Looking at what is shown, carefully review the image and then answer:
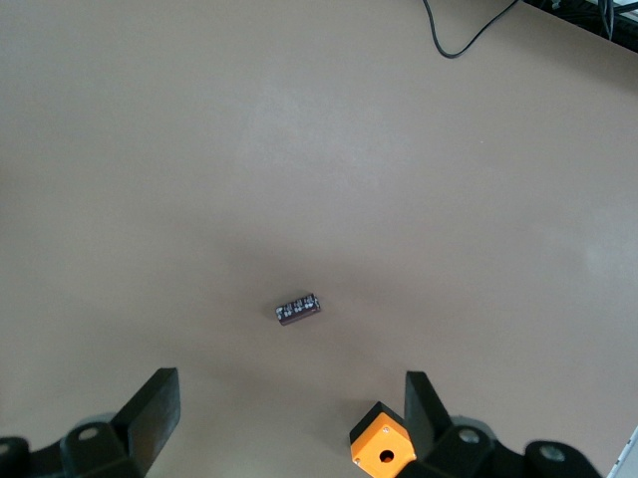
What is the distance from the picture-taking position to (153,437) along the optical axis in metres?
0.127

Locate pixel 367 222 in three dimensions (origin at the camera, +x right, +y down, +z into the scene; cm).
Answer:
(6.8, -2.7, 57.8)

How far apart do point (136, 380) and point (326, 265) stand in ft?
1.169

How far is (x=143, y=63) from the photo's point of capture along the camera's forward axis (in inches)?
21.38

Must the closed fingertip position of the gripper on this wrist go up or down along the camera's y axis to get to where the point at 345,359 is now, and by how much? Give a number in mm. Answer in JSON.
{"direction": "down", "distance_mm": 129}

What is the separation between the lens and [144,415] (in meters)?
0.119

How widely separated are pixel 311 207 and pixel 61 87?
0.397m

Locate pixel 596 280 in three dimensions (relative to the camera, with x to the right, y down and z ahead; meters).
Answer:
(0.427, 0.062, 0.594)

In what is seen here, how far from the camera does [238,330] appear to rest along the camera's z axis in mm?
600

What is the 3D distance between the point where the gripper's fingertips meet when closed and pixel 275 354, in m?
0.462

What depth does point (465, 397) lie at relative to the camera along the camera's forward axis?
0.619 metres

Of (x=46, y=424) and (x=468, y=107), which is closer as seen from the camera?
(x=468, y=107)

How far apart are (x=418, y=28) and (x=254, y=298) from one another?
45.9 centimetres

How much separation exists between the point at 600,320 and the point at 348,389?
41.3 centimetres

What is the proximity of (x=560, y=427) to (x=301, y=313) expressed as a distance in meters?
0.471

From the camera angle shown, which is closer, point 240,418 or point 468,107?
point 468,107

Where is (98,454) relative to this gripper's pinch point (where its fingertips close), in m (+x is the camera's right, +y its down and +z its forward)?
(-0.047, -0.005, -0.066)

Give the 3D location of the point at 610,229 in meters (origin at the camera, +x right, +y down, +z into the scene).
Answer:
(0.441, -0.017, 0.583)

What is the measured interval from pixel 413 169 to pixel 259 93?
0.248 metres

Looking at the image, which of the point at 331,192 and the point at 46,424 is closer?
the point at 331,192

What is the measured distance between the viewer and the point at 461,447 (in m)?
0.100

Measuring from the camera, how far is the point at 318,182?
0.569 meters

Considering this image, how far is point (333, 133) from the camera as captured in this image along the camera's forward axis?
56.0cm

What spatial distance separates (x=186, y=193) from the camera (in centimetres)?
57.0

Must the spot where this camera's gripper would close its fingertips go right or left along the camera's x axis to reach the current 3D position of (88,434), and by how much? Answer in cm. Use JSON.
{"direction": "left", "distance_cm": 5.3}
